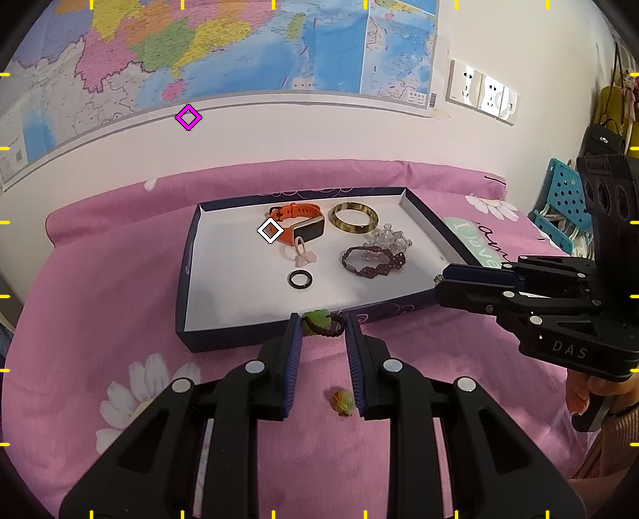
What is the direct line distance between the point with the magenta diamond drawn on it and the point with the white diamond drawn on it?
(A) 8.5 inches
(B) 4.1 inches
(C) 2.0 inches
A
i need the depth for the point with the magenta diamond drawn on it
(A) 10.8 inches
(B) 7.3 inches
A
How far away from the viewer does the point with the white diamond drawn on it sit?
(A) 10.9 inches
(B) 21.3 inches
A
